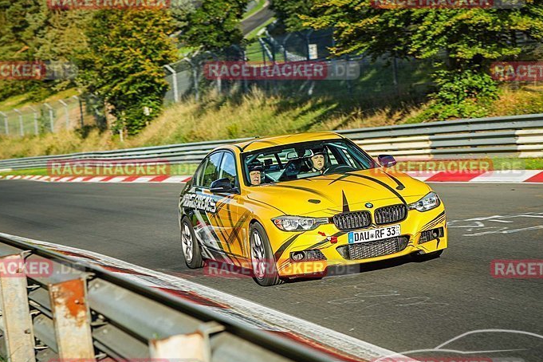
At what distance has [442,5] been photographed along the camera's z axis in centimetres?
2068

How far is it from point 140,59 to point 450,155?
28.1 meters

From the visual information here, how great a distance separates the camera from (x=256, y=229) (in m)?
8.45

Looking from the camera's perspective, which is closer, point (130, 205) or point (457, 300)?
point (457, 300)

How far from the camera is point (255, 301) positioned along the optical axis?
7790mm

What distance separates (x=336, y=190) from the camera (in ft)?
27.7

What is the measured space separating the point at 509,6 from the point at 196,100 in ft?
77.5

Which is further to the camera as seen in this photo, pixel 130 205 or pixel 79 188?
pixel 79 188

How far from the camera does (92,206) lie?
2136 centimetres

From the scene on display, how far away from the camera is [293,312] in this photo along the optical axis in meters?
7.12

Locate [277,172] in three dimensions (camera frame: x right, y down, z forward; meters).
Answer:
(0.08, -0.10, 9.53)

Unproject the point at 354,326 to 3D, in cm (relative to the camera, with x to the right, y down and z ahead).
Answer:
(67, 118, 640)

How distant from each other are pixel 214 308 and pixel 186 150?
2193 cm

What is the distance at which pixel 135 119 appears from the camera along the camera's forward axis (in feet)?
148

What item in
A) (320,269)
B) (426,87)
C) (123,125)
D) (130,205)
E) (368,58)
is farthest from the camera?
(123,125)

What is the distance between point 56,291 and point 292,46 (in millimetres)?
29507

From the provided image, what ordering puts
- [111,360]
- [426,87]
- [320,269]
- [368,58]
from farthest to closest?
1. [368,58]
2. [426,87]
3. [320,269]
4. [111,360]

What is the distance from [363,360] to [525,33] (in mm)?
18611

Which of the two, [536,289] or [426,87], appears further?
[426,87]

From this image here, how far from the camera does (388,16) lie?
2171 cm

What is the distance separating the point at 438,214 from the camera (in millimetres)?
8425

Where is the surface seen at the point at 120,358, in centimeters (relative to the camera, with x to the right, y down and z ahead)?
(-76, 89, 395)

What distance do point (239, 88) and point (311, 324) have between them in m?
32.2
